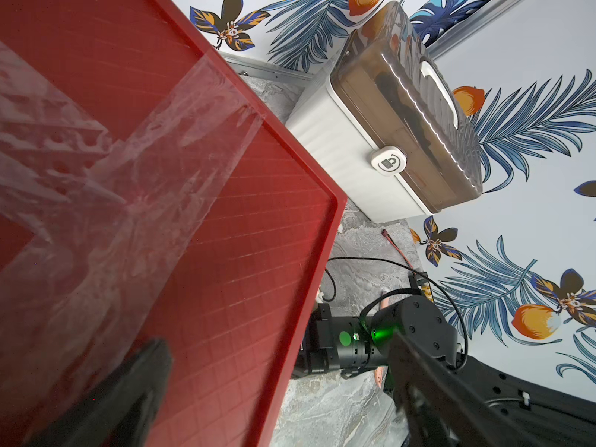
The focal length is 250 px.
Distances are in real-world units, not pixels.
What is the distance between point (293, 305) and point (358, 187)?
406 mm

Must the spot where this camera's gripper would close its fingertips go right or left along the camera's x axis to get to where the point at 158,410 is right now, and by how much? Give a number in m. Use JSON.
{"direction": "left", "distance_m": 0.049}

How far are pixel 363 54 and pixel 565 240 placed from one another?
59.6 centimetres

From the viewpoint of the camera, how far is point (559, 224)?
0.586 meters

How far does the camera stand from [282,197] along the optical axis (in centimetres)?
16.7

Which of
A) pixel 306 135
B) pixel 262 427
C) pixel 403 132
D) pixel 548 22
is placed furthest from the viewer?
pixel 548 22

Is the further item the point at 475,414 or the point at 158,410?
the point at 158,410

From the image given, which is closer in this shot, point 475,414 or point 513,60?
point 475,414

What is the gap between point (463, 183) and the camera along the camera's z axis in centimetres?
44.0

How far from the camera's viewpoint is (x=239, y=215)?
142mm

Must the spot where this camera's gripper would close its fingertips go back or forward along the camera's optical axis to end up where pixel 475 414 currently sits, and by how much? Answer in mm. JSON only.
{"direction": "back", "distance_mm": 30}

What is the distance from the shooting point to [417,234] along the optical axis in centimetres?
78.5

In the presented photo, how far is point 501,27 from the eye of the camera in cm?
57.0

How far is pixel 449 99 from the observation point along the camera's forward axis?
450 mm

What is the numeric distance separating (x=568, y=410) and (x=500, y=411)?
0.166 feet

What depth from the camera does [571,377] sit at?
2.023 ft

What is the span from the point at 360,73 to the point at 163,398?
398 mm

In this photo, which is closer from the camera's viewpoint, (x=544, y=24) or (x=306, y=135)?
(x=306, y=135)

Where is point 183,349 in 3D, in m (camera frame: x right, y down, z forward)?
(-0.052, 0.052, 0.111)

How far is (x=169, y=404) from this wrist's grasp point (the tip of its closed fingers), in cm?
5.2

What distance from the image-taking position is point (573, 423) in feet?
0.791

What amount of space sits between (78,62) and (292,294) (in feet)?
0.495

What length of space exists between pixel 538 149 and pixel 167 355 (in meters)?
0.778

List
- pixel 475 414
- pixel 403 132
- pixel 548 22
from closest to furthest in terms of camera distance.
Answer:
pixel 475 414, pixel 403 132, pixel 548 22

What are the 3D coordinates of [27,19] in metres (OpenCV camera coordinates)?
(-0.109, -0.077, 0.089)

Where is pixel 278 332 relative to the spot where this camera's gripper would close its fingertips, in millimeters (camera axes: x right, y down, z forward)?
(-5, 11, 46)

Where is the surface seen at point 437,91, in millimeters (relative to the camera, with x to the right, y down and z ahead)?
(222, -201, 412)
